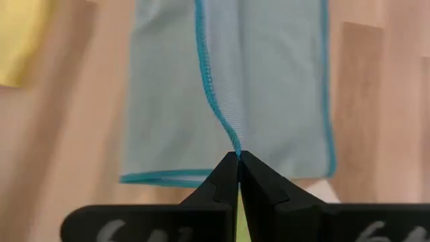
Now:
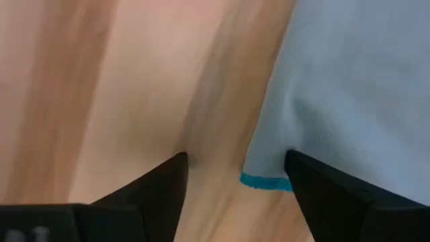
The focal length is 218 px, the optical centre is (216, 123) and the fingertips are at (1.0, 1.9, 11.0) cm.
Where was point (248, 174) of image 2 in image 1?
[130, 174]
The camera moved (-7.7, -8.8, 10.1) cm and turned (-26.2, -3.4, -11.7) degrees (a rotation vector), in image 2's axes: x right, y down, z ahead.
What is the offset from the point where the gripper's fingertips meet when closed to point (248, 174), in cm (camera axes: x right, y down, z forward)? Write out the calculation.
Match in image 1: (130, 174)
Lens distortion: small
Without the rotation = (130, 174) rotated by (26.2, 3.4, 11.7) degrees = (145, 56)
Parallax in y = 56 − 174 = -118 px
Pixels from centre = 56 − 123 = -67 px
Depth = (focal length × move down − pixels from centre × move ahead) ÷ parallax = (218 × (-8.8) − (-67) × 10.1) ÷ (-118) = (-1918.4 − (-676.7)) ÷ (-118) = -1241.7 ÷ (-118) = 10.5 cm
Right of the camera = (x − centre x) × depth ÷ focal length = (248 − 216) × 10.5 ÷ 218 = 1.5 cm
Down from the camera = (y − centre y) × depth ÷ focal length = (174 − 123) × 10.5 ÷ 218 = 2.5 cm
Offset = (right, down, depth) − fingertips = (1.5, 2.5, 10.5) − (1.0, 1.9, 11.0) = (0.5, 0.6, -0.5) cm
If I closed now, would that point be between the fingertips? yes
